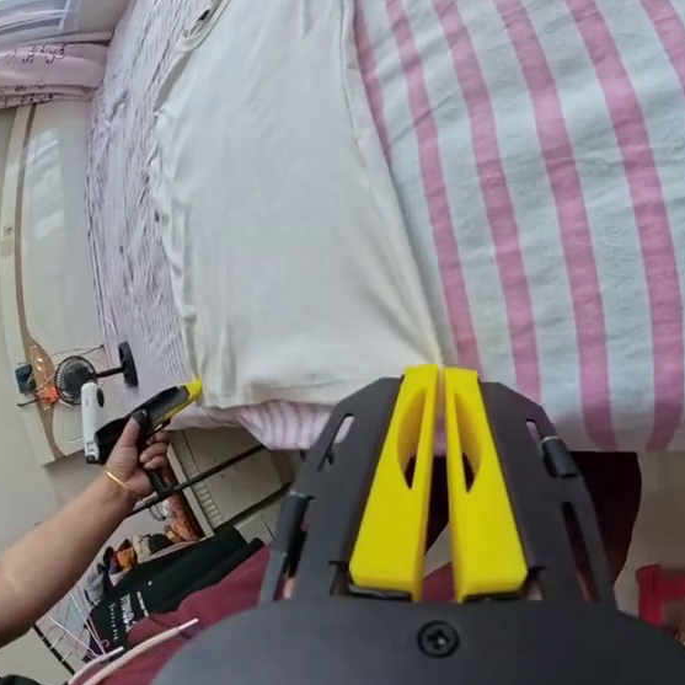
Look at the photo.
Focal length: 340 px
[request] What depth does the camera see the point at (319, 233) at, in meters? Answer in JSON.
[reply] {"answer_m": 0.27}
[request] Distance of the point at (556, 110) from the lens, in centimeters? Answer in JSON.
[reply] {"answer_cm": 13}
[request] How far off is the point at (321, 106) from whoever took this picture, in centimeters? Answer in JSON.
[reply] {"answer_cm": 25}
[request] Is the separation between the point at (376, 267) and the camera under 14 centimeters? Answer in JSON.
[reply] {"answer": false}
